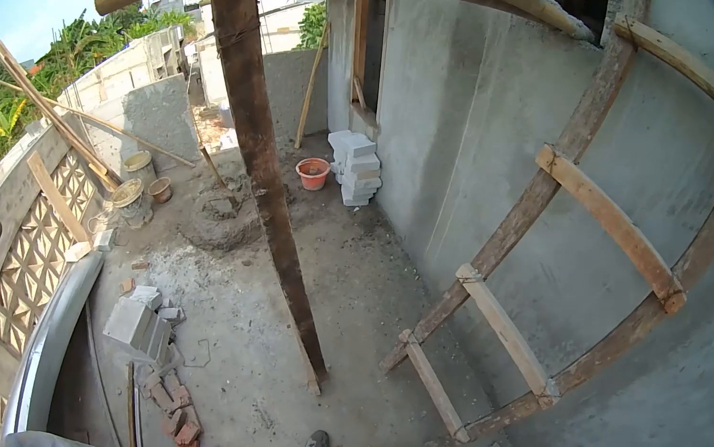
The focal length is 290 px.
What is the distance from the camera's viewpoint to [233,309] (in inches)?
66.94

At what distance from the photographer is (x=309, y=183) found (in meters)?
2.58

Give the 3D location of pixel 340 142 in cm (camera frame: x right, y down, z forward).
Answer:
(-12.9, -65.8, 231.4)

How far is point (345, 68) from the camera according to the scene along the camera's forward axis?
8.211 feet

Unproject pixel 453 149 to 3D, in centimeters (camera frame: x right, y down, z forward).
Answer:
(47.3, -36.9, 136.7)

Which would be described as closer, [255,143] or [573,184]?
[255,143]

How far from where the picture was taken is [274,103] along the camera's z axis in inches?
114.85

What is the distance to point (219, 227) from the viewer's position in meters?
2.10

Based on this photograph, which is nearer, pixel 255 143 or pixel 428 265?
pixel 255 143

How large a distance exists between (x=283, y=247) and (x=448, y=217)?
3.813 ft

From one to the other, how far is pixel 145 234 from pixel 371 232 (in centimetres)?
208.5

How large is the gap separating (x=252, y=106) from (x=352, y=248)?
1.82 metres

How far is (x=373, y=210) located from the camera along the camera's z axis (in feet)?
7.80

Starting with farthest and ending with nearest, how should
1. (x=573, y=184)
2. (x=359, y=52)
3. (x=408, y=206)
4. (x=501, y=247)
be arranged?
(x=359, y=52), (x=408, y=206), (x=501, y=247), (x=573, y=184)

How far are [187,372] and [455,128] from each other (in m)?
1.99

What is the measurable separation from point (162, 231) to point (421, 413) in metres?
2.48

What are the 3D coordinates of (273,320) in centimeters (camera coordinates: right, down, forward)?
(-51.6, 58.8, 167.9)

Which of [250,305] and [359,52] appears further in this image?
[359,52]

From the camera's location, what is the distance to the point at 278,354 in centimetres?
153.4

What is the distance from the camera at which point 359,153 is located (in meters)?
2.18

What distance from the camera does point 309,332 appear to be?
0.89 m

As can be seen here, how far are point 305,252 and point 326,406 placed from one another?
3.505 feet

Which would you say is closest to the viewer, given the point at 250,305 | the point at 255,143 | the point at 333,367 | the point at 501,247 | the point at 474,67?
the point at 255,143
